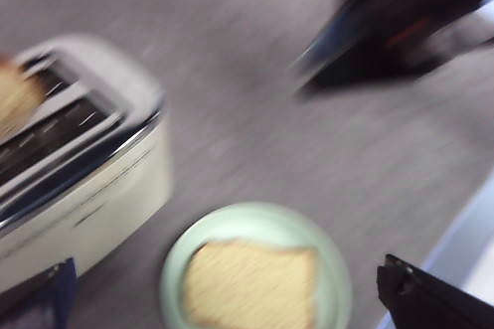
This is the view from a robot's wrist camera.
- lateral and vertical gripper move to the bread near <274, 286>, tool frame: Right 5.0 cm; down 21.9 cm.
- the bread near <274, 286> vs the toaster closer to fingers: The toaster.
